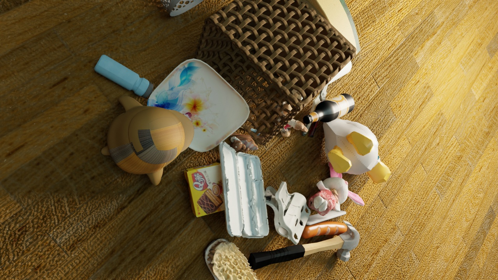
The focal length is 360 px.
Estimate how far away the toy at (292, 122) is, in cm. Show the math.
Edges: (285, 101), (285, 137)
Actual size across the line of sight ≈ 9.7 cm
Size in pixels = 137 − 101 = 36 px
Depth = focal length × actual size / size in pixels = 360 × 9.7 / 36 = 97.0 cm
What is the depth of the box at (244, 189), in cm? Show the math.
Edges: (224, 142), (233, 236)
Actual size across the line of sight ≈ 21.9 cm
Size in pixels = √((233 − 224)² + (236 − 142)²) = 94 px
Depth = focal length × actual size / size in pixels = 360 × 21.9 / 94 = 83.9 cm
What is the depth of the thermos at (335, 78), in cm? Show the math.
Edges: (300, 100), (352, 65)
Actual size across the line of sight ≈ 17.8 cm
Size in pixels = √((352 − 300)² + (100 − 65)²) = 63 px
Depth = focal length × actual size / size in pixels = 360 × 17.8 / 63 = 101.7 cm
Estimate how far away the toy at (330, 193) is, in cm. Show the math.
Edges: (329, 172), (364, 205)
Actual size across the line of sight ≈ 13.3 cm
Size in pixels = √((364 − 329)² + (205 − 172)²) = 48 px
Depth = focal length × actual size / size in pixels = 360 × 13.3 / 48 = 99.8 cm
